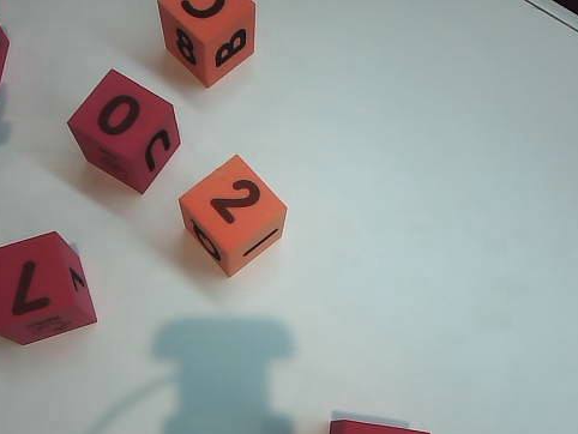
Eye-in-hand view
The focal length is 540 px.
Suppose the picture is spun 180°: on which side of the orange block at (x=234, y=215) does the red block at (x=32, y=281) land, left or right?
Right
Suppose the picture is drawn on a screen starting at its top row. Which shows up first, the red block at (x=32, y=281) or the orange block at (x=234, y=215)?
The orange block
If the camera turned toward the red block at (x=32, y=281) and badly overshot, from which edge of the view would the red block at (x=32, y=281) leave, left or right?
Right
